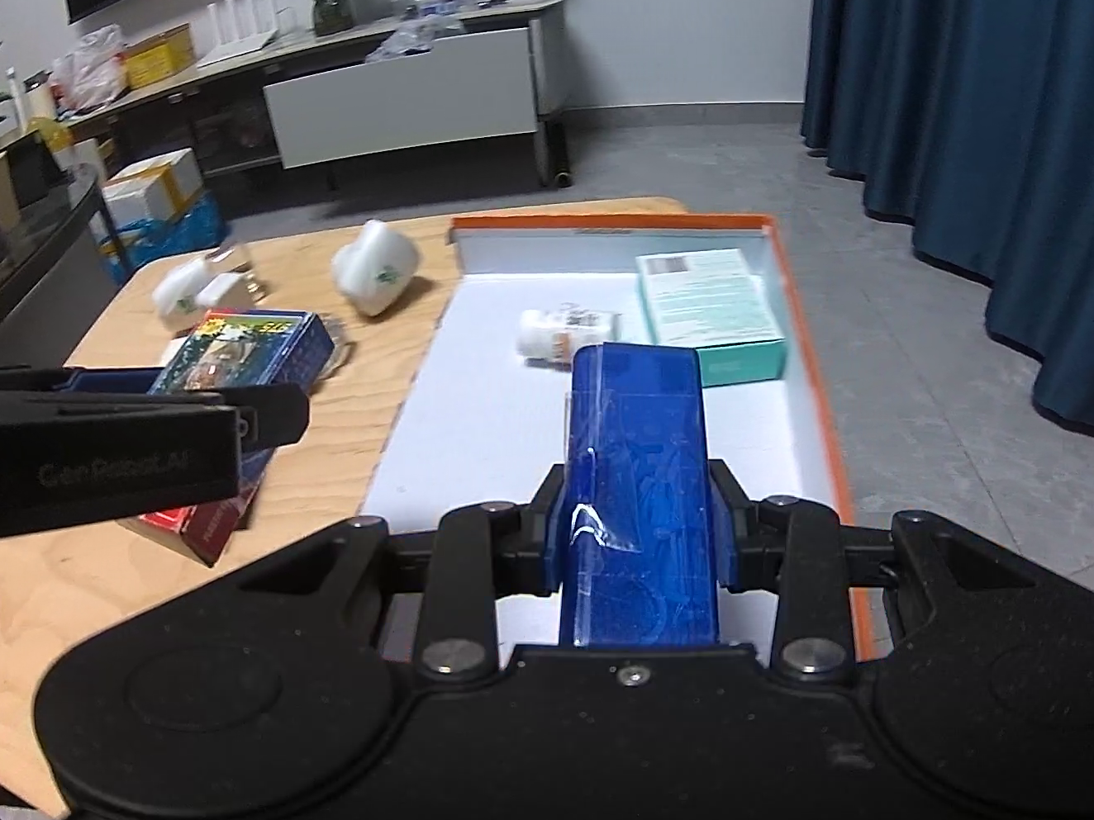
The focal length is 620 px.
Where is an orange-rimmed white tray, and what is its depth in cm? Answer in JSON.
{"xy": [480, 427], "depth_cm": 31.2}
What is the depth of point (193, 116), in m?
1.130
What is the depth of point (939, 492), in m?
0.693
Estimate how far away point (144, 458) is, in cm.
7.8
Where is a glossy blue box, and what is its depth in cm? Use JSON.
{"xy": [636, 561], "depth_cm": 10.2}
